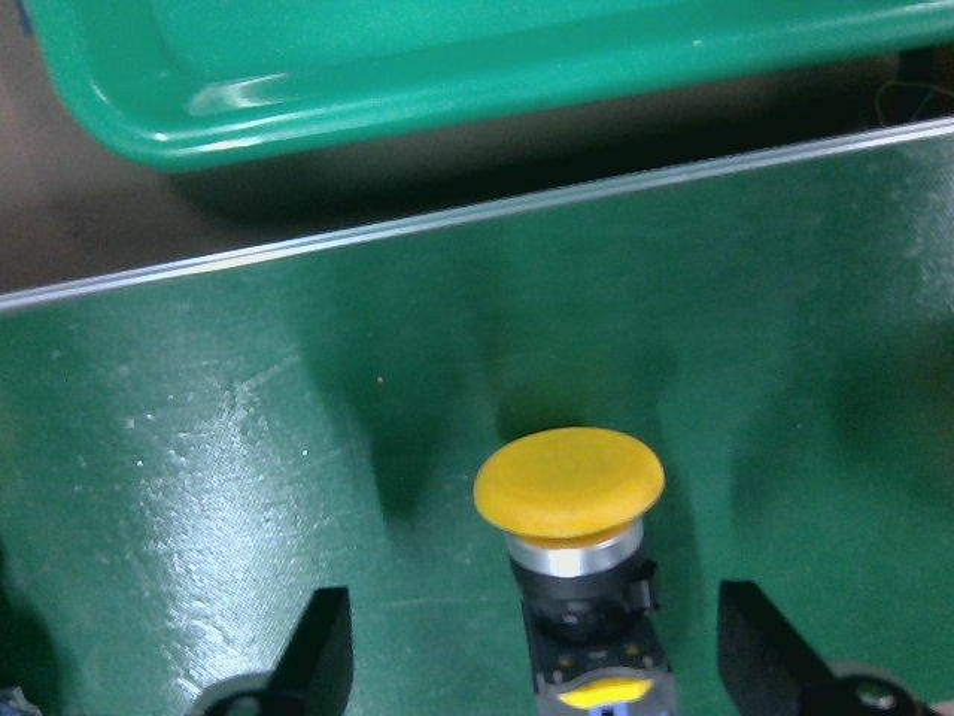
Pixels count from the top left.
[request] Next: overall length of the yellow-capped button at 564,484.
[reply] 3.8 cm.
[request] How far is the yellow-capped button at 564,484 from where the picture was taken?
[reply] 13.8 cm.
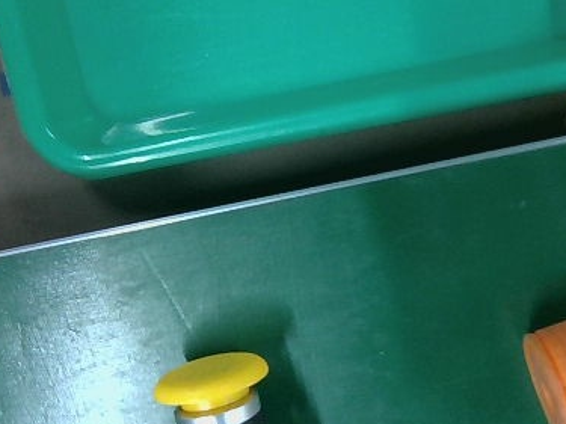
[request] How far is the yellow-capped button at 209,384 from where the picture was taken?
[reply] 23.2 cm.
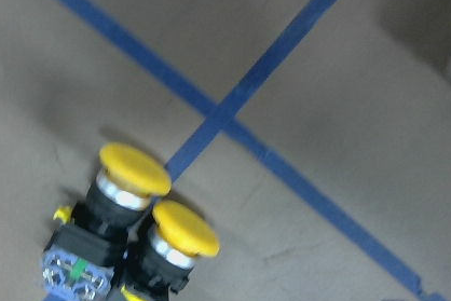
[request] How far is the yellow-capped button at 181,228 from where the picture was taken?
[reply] 23.7 cm.
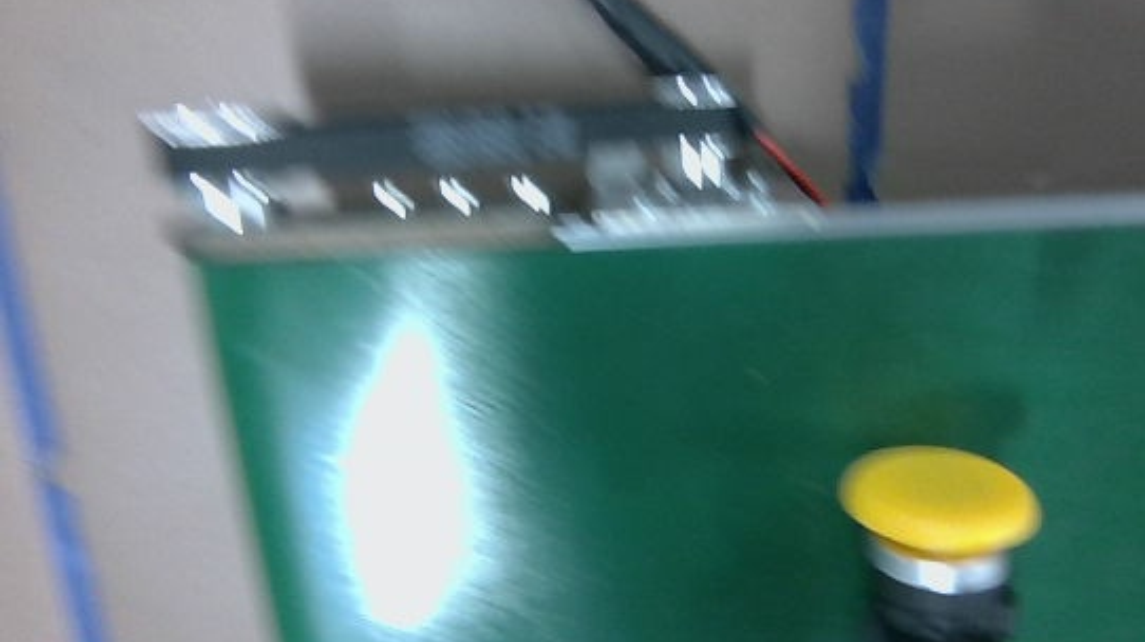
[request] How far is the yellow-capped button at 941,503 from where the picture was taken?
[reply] 20.7 cm.
